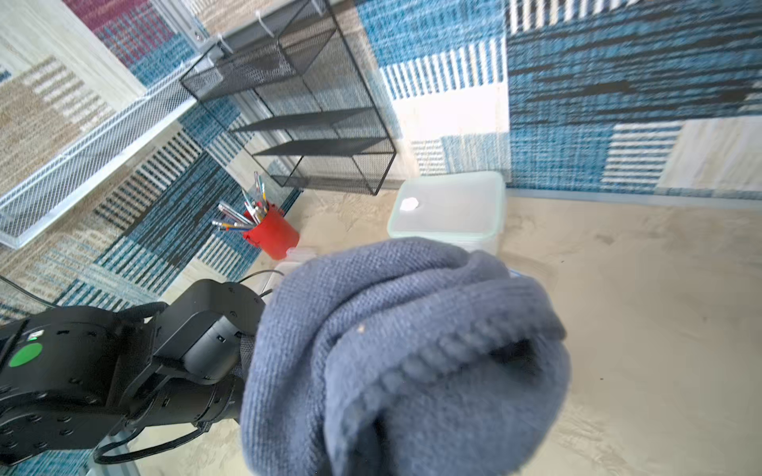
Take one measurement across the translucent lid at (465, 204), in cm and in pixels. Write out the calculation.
Actual size ≈ 19.6 cm
Edges: (395, 203), (504, 206)
Size in the image = √((504 − 395)² + (206 − 203)²) = 109 px
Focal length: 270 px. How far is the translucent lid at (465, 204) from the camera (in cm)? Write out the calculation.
Distance = focal length × actual size ÷ size in the image = 270 × 19.6 ÷ 109 = 48.6 cm
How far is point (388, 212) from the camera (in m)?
0.65
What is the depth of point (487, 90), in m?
0.45
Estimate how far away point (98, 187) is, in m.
0.54
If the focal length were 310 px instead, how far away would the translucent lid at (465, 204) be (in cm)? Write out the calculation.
Distance = focal length × actual size ÷ size in the image = 310 × 19.6 ÷ 109 = 55.7 cm
